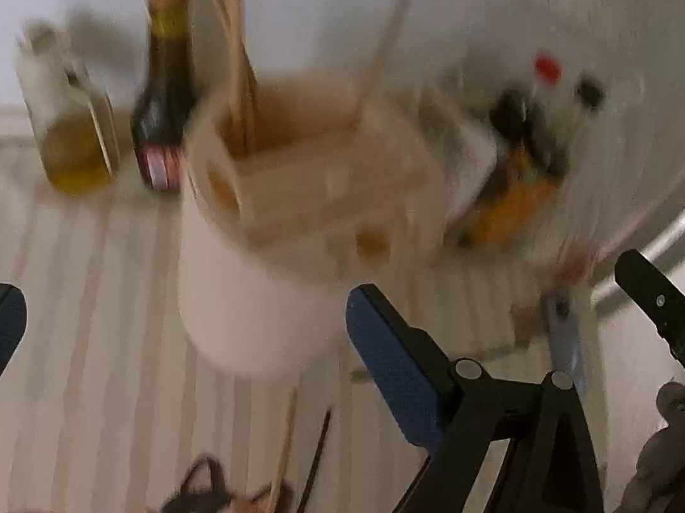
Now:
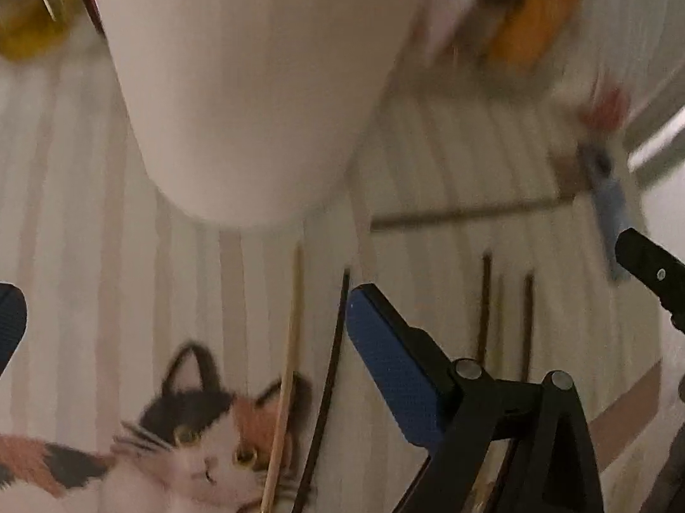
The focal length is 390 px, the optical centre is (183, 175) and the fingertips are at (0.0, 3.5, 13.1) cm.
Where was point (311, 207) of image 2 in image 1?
[308, 360]
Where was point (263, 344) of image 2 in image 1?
[260, 463]
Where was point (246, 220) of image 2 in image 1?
[257, 369]
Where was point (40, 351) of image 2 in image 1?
[83, 450]
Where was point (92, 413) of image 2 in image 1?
[123, 501]
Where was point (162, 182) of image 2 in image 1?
[195, 336]
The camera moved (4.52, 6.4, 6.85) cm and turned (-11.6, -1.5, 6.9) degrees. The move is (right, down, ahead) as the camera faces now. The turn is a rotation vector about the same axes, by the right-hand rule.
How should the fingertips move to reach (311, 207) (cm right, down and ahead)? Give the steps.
In image 1: (308, 360)
Lens distortion: too large to triangulate
Estimated depth ≈ 25.1 cm
Right of the camera ≈ 8.6 cm
Down from the camera ≈ 2.1 cm
Offset = (right, down, depth) - fingertips = (8.6, 2.1, 25.1) - (0.0, 3.5, 13.1) = (8.6, -1.4, 12.0) cm
Between the fingers? no
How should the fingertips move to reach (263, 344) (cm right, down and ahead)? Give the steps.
In image 1: (260, 463)
Lens distortion: too large to triangulate
Estimated depth ≈ 22.6 cm
Right of the camera ≈ 5.1 cm
Down from the camera ≈ 10.7 cm
Offset = (right, down, depth) - fingertips = (5.1, 10.7, 22.6) - (0.0, 3.5, 13.1) = (5.1, 7.2, 9.5) cm
Between the fingers? no
